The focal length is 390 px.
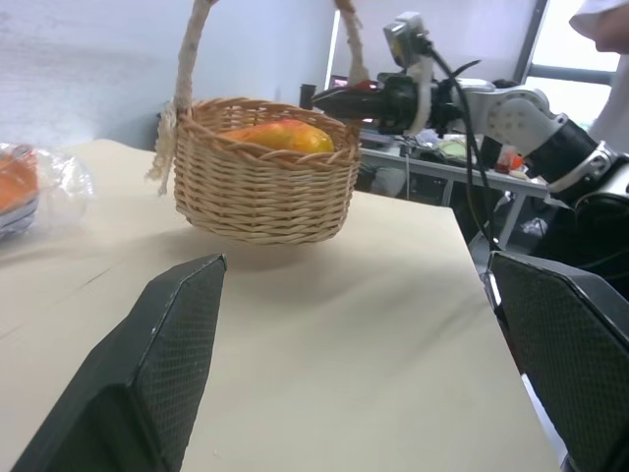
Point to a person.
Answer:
(608, 20)

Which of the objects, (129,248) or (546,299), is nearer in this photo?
(546,299)

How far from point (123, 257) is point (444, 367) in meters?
0.319

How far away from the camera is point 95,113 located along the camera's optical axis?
2.702ft

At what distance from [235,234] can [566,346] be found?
1.086 feet

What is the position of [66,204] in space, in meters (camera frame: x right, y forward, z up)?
(-0.273, 0.423, 0.037)

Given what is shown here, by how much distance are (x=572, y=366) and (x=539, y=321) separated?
0.040ft

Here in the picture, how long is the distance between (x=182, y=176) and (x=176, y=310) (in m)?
0.340

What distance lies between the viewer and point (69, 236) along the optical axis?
0.413m

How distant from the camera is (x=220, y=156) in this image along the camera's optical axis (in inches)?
13.48

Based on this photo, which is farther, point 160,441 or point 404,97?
point 404,97

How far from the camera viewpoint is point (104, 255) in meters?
0.387

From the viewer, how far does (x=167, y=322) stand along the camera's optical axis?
0.212 ft

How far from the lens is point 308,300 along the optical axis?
0.367 m

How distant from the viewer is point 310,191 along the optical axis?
36.6cm

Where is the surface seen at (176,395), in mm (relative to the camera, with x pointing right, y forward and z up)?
(-24, 67, -27)

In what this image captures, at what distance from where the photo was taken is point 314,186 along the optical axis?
0.365 m
